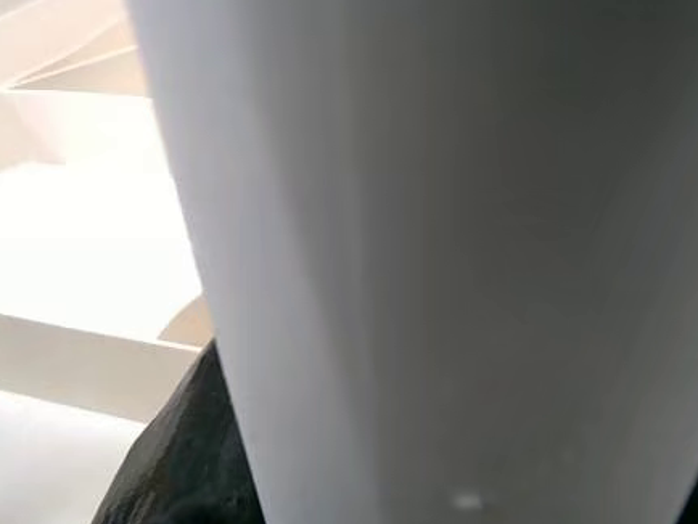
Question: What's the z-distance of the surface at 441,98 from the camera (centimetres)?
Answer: Depth: 4.3cm.

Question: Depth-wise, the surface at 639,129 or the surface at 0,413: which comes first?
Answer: the surface at 639,129

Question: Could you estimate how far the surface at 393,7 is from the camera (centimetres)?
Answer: That's 4.1cm.

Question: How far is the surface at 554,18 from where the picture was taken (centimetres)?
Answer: Roughly 3.9cm from the viewpoint.

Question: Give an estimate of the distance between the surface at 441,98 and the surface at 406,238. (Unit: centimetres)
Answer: It's about 1.1cm.

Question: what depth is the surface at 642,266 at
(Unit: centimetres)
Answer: About 4.8cm from the camera.

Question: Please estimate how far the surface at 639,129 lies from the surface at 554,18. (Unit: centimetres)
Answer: Best guess: 1.0cm.

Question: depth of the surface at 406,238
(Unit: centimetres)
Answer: 4.8cm from the camera.

